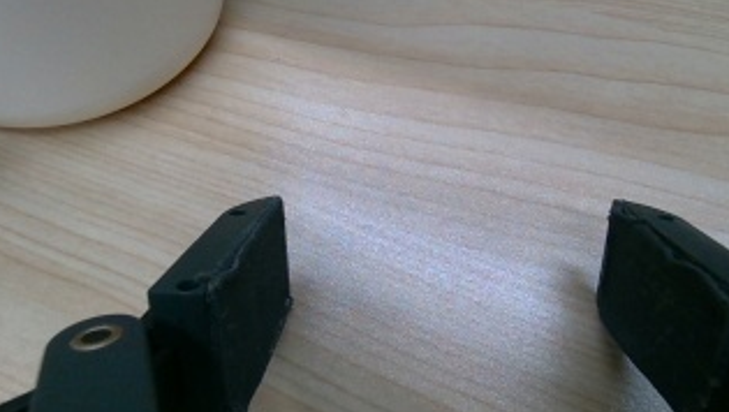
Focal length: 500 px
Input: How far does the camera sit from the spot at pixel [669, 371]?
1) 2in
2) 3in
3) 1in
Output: 2
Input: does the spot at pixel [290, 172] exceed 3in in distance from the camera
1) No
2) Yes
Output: 2
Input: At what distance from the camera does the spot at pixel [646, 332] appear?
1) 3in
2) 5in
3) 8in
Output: 1
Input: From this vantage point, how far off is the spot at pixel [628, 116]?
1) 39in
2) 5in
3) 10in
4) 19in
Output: 2
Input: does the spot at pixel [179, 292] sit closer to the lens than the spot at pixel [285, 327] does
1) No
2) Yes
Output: 2
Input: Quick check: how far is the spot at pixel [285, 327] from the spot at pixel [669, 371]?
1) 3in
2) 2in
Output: 1
